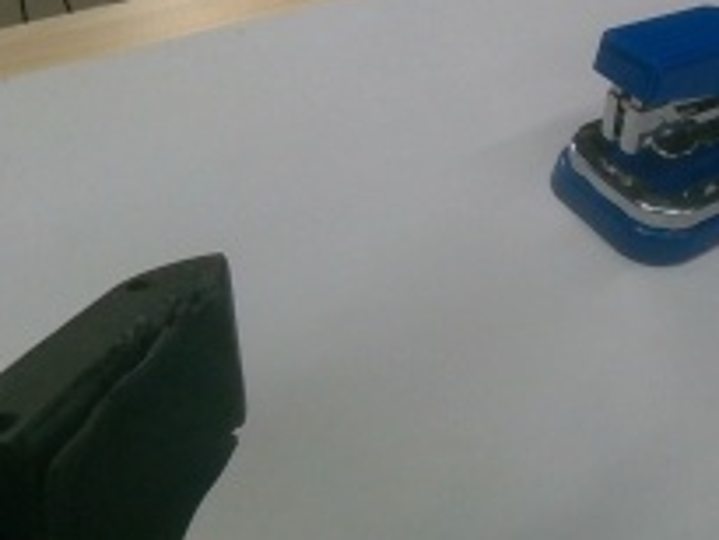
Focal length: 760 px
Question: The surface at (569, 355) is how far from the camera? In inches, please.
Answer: ~7.6 in

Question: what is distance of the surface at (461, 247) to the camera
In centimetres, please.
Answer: ~22.7 cm

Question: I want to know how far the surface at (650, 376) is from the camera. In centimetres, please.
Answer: ~18.4 cm

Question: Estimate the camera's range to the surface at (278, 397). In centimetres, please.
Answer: ~19.6 cm

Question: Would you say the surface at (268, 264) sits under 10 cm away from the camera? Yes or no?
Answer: no

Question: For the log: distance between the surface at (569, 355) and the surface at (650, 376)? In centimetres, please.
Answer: ~2.1 cm

